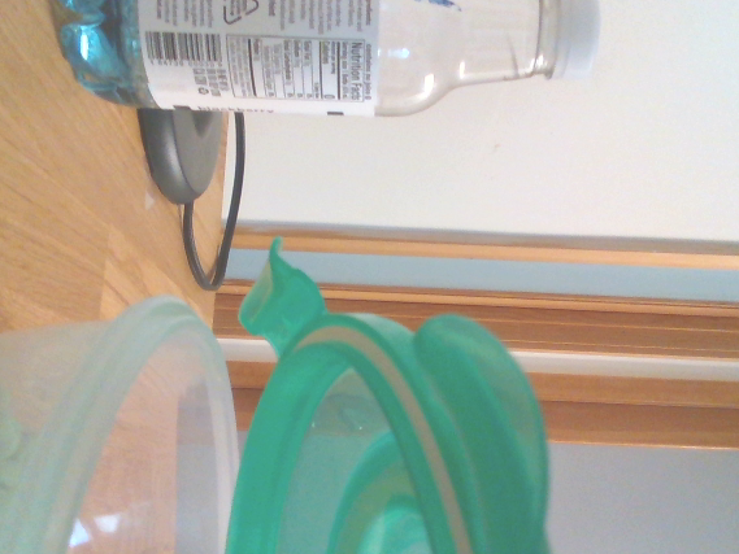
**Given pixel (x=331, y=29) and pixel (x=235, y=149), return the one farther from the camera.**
Pixel (x=235, y=149).

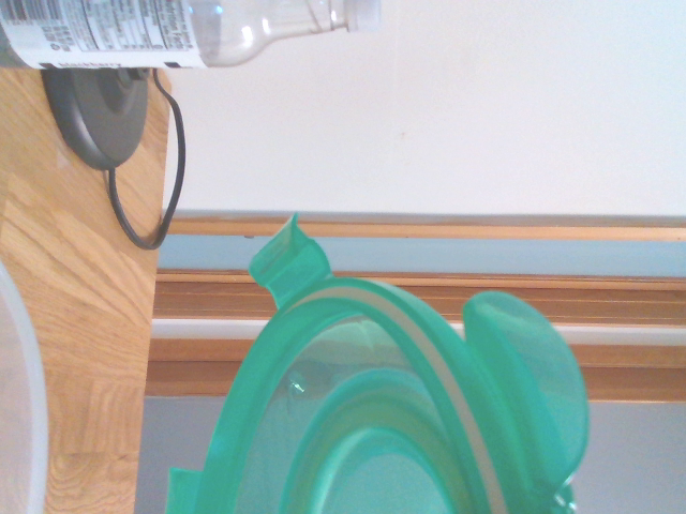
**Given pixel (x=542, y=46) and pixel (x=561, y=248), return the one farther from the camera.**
Pixel (x=561, y=248).

